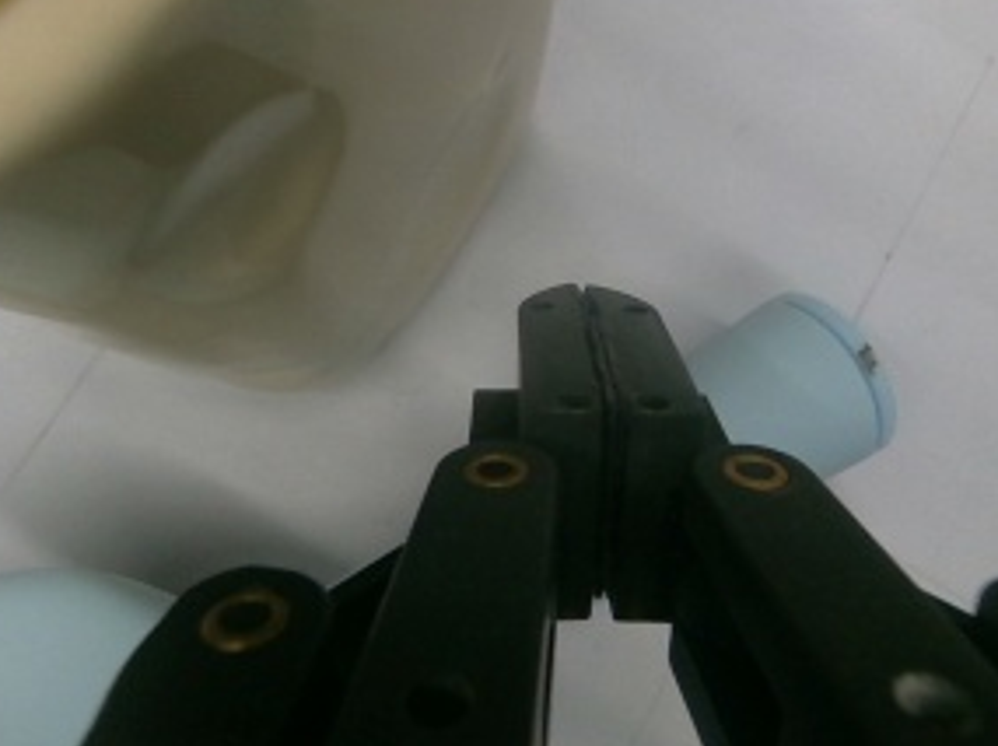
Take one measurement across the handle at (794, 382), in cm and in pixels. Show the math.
Actual size ≈ 2.9 cm
Endpoints: (751, 314), (848, 468)
Size in pixels = √((848 - 751)² + (468 - 314)²) = 182 px
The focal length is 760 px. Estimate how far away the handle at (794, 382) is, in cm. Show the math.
Depth = focal length · actual size / size in pixels = 760 · 2.9 / 182 = 12.1 cm
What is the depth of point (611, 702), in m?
0.13
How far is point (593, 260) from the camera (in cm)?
14.7
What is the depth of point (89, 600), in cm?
9.3
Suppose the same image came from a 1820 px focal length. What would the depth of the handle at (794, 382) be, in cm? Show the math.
Depth = focal length · actual size / size in pixels = 1820 · 2.9 / 182 = 29.0 cm
